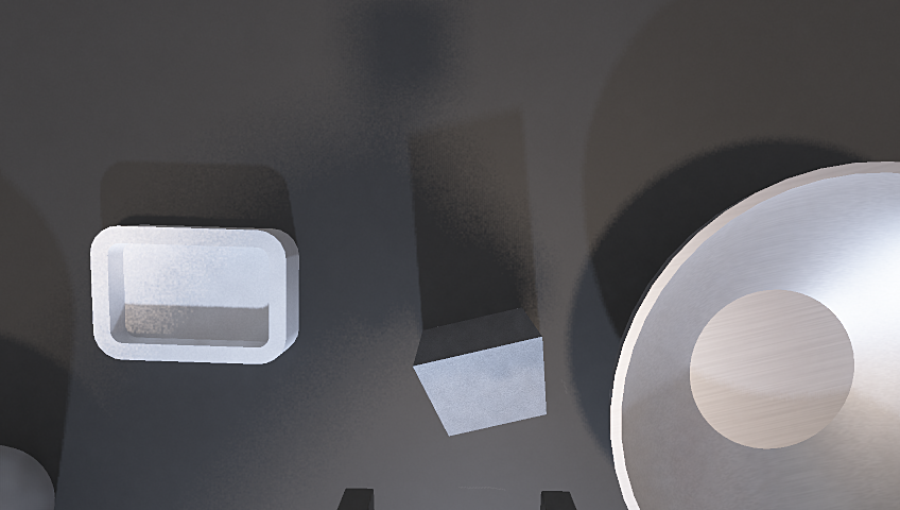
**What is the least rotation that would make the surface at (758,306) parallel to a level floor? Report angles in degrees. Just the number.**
0

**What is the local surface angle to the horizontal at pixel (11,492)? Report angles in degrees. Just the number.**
56

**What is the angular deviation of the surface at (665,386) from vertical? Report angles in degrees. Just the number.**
56

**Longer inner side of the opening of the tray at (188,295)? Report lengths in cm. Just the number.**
6.6

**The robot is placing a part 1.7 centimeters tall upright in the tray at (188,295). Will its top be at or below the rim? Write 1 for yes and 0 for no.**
0

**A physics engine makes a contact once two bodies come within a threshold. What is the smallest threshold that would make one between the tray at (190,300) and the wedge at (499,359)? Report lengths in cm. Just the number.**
5.5

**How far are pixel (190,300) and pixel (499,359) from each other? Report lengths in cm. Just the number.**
13.6

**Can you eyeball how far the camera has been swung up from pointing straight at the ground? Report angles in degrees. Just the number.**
5

